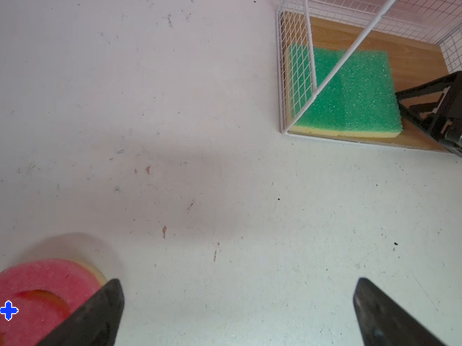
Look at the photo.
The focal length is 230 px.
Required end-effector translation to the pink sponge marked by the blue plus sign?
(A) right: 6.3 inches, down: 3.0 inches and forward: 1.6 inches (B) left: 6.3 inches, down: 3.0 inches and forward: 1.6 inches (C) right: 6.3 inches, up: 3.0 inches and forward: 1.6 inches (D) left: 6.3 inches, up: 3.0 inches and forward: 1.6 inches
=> B
